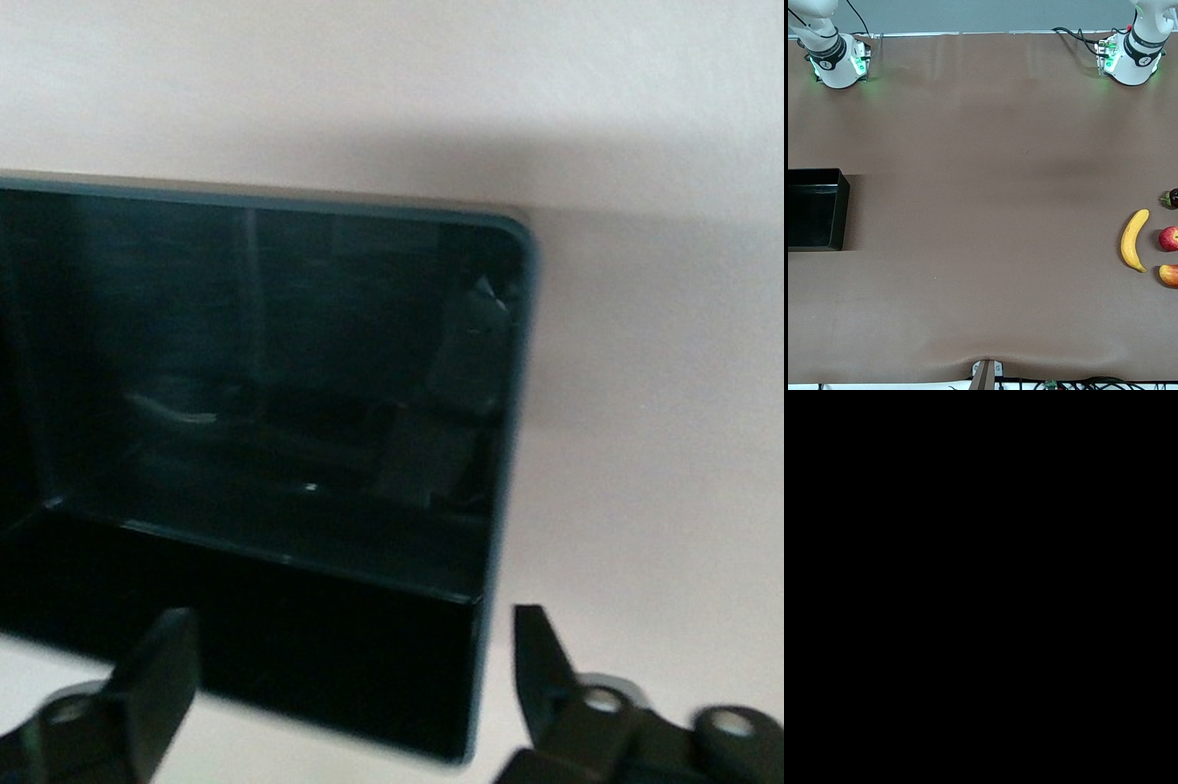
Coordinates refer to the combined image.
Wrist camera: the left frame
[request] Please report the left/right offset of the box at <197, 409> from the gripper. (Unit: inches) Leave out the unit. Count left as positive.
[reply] 4.1
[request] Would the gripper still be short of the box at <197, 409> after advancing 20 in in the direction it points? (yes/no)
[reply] no
